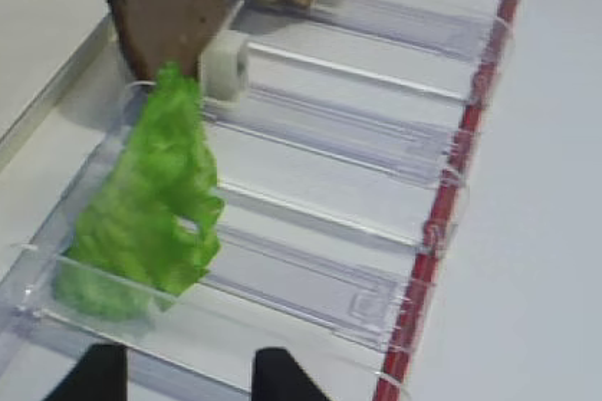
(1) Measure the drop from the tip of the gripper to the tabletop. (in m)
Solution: About 0.172 meters
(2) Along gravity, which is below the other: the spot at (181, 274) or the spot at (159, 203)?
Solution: The spot at (181, 274)
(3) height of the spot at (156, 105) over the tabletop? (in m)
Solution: About 0.086 meters
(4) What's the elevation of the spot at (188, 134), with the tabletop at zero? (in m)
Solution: About 0.088 meters
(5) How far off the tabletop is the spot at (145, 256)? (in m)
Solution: About 0.039 meters
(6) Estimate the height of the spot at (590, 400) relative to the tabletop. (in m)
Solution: About 0.000 meters
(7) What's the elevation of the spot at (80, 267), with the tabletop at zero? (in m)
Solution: About 0.025 meters
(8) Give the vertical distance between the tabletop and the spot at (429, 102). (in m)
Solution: About 0.000 meters
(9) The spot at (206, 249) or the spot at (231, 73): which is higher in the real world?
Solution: The spot at (206, 249)
